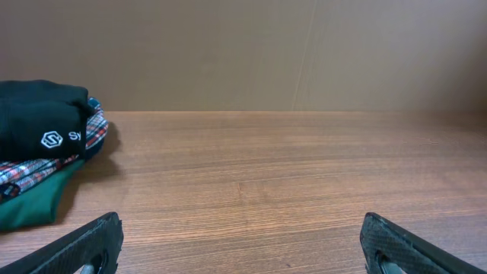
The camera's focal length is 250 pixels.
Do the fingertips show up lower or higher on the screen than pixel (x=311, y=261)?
In the camera image, the fingertips appear higher than pixel (x=311, y=261).
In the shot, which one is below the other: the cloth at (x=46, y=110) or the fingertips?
In the shot, the fingertips are below the cloth at (x=46, y=110).
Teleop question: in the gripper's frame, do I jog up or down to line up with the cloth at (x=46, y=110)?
In gripper coordinates, the vertical direction toward the cloth at (x=46, y=110) is down.
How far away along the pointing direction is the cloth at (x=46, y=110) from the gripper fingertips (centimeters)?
24.9 centimeters forward.
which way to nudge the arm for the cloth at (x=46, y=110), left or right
Looks like left.
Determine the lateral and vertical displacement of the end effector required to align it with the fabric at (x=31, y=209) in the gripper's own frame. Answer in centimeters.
Move 24.3 centimeters to the left and 12.5 centimeters down.
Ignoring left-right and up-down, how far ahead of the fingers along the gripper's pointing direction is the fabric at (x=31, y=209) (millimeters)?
Close to 144 millimeters.
